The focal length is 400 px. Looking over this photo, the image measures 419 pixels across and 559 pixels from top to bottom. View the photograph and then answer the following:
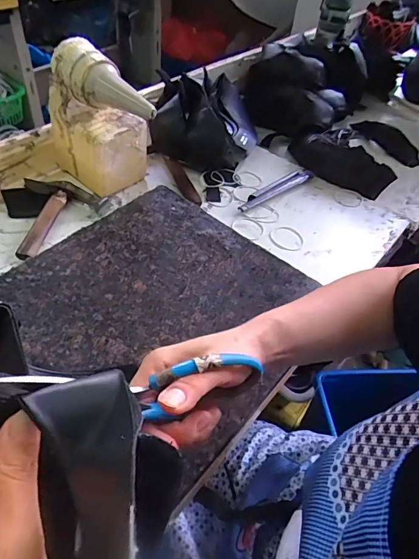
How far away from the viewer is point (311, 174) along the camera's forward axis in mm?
800

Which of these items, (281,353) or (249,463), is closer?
(281,353)

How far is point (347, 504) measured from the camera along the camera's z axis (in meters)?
0.272

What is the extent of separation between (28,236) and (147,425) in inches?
16.39

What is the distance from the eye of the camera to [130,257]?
1.885ft

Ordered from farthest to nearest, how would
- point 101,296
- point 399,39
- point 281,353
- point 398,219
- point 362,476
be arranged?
point 399,39, point 398,219, point 101,296, point 281,353, point 362,476

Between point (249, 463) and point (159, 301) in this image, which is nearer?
point (159, 301)

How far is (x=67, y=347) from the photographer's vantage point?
47.0 cm

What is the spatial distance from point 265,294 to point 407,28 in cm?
153.7

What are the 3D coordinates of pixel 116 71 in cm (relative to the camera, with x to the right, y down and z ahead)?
(-13.8, -30.8, 59.6)

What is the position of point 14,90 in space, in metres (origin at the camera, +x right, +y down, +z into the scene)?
(-0.906, -0.878, 1.877)

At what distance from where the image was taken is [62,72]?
595 millimetres

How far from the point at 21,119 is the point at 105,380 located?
211.3 cm

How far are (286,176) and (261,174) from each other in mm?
49

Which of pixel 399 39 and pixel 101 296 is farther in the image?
pixel 399 39

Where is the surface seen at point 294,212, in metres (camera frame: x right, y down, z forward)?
(0.154, -0.121, 0.725)

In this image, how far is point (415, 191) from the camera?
85.6cm

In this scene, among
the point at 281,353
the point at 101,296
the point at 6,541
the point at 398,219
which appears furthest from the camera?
the point at 398,219

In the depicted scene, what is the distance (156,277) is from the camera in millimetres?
553

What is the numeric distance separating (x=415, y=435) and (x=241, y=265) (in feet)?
1.183

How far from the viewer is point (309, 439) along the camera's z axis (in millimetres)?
602

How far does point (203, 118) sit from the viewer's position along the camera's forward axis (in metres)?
0.701

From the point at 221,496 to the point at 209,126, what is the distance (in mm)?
598
